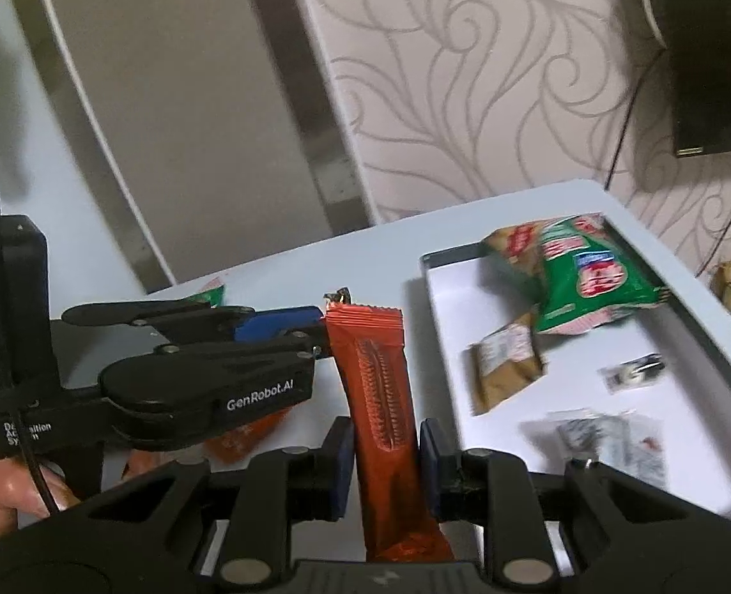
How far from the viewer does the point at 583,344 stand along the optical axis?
318 mm

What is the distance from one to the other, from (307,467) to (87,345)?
0.129m

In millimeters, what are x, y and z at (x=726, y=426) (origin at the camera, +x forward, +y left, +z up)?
(216, -214, -75)

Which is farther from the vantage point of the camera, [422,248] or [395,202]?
[395,202]

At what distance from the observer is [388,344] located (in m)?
0.125

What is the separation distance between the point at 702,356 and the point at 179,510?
30.0cm

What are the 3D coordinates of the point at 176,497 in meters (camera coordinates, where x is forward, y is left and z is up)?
(0.072, 0.033, -0.034)

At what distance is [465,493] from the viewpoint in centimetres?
9.2

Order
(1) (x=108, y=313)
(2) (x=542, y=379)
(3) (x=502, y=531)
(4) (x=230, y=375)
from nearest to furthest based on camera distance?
1. (3) (x=502, y=531)
2. (4) (x=230, y=375)
3. (1) (x=108, y=313)
4. (2) (x=542, y=379)

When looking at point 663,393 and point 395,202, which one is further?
point 395,202

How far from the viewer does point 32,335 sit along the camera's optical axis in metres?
0.125

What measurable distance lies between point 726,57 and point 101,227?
3.201ft

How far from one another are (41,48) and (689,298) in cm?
82.0

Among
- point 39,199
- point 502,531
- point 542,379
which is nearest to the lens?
point 502,531

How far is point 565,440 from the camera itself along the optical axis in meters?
0.233

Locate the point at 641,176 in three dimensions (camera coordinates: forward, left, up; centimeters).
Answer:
(63.8, -42.7, 19.4)

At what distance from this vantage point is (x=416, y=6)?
0.529 m

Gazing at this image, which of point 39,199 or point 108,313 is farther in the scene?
point 39,199

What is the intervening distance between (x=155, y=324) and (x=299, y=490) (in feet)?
0.482

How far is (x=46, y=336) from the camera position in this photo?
13.0cm

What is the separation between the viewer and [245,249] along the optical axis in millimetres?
680

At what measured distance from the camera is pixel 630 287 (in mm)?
290

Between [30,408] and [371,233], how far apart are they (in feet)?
1.534
